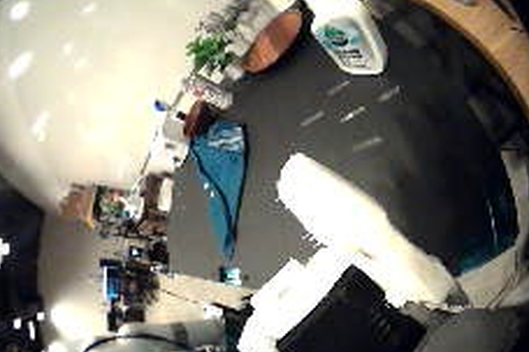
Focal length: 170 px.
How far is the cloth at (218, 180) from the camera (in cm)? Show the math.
Physical span ≈ 39.2 cm
Opposite edges: (218, 121), (218, 248)
Span in pixels = 248 − 121 = 127 px
Distance from the camera = focal length × physical span / span in pixels = 170 × 39.2 / 127 = 52.5 cm
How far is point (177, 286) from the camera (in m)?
2.471
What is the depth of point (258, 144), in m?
0.456
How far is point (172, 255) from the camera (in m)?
0.776
